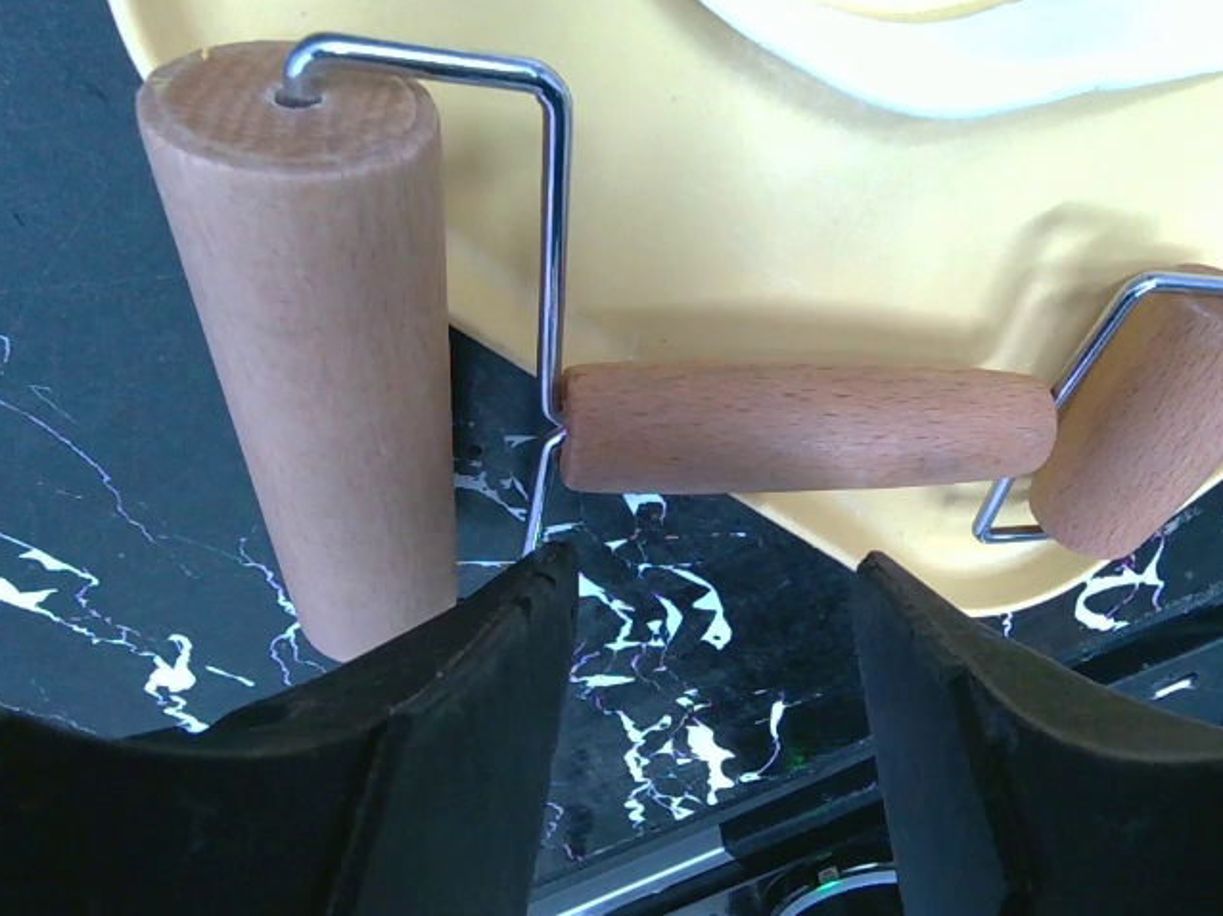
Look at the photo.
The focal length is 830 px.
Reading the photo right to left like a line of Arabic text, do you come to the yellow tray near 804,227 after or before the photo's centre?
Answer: Before
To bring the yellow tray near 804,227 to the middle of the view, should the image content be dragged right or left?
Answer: Left
